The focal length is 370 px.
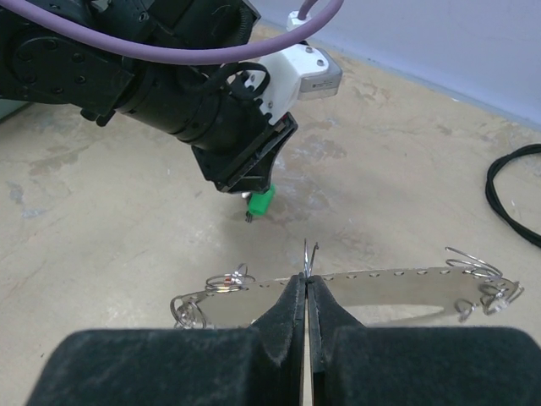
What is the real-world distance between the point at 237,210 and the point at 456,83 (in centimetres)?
39.3

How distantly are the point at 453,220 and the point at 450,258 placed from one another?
5.1 centimetres

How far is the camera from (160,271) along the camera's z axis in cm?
40.9

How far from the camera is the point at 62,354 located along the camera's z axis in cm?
3.5

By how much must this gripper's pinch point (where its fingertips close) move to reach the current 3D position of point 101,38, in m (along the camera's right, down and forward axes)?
(-0.102, -0.113, 0.054)

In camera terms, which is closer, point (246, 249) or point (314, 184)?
point (246, 249)

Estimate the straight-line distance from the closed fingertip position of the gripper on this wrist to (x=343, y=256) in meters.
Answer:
0.266

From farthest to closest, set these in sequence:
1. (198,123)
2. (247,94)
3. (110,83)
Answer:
1. (247,94)
2. (198,123)
3. (110,83)

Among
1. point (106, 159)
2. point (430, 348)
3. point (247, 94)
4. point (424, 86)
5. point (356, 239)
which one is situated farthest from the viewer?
point (424, 86)

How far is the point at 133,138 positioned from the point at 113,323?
0.808ft

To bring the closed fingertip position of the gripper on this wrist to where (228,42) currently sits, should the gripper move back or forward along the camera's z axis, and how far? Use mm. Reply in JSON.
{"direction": "forward", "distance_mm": 108}

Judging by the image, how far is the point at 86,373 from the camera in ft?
0.109

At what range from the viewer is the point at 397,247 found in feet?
1.325

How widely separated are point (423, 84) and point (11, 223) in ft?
1.905

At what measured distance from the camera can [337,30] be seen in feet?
1.983

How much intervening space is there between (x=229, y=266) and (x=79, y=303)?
6.12 inches

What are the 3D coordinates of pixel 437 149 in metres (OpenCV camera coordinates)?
(0.226, -0.073, 0.475)

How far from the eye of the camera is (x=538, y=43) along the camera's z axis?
1.438 ft

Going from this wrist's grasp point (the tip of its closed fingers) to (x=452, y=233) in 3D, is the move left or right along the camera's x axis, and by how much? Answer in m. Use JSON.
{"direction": "right", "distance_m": 0.199}

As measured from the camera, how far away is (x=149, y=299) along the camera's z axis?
393mm

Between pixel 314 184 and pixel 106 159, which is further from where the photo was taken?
pixel 106 159

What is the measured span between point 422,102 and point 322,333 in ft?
1.714

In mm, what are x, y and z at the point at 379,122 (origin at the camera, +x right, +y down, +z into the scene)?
(154, -114, 507)

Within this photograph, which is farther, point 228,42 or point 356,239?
point 356,239

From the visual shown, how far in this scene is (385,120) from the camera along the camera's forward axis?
0.508 m

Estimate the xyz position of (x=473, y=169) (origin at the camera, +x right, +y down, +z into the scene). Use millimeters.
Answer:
(267, -44, 454)

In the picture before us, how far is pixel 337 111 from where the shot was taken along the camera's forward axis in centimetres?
52.2
